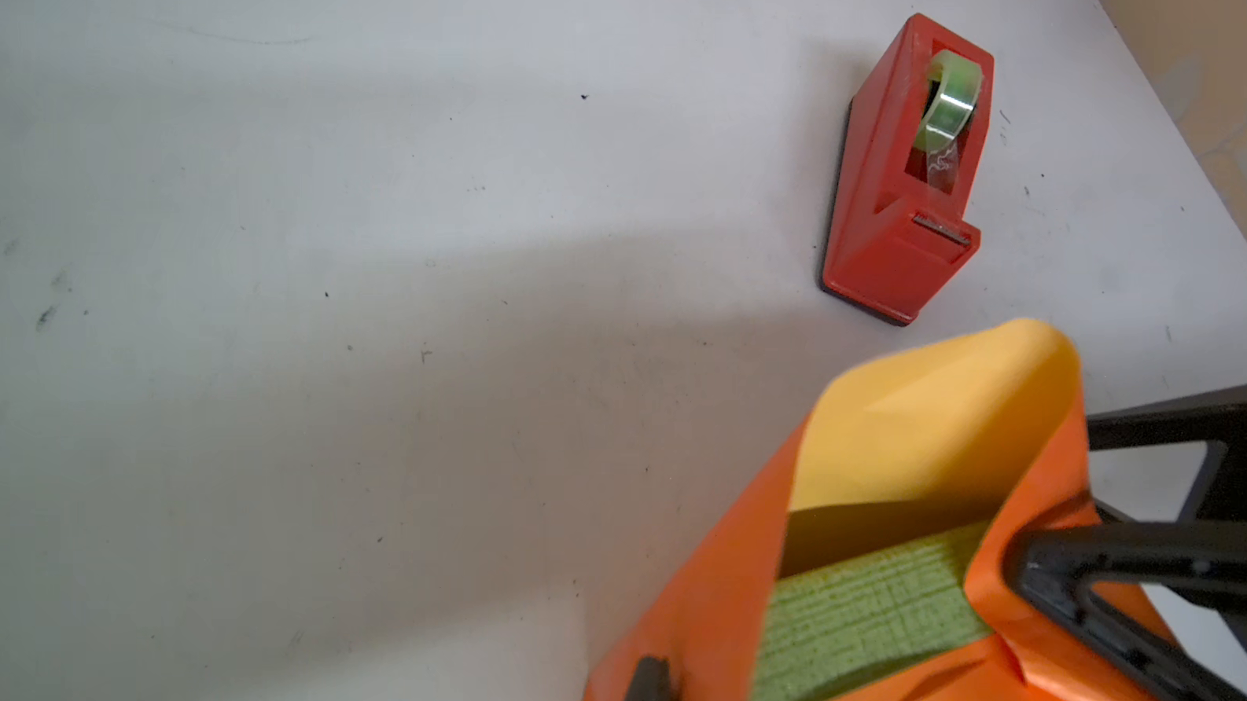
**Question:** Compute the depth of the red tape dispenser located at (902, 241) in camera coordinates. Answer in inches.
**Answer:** about 10.3 inches

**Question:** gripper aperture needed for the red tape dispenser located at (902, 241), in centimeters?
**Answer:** about 7.5 centimeters

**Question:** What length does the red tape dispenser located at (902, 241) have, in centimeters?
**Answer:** about 16.0 centimeters

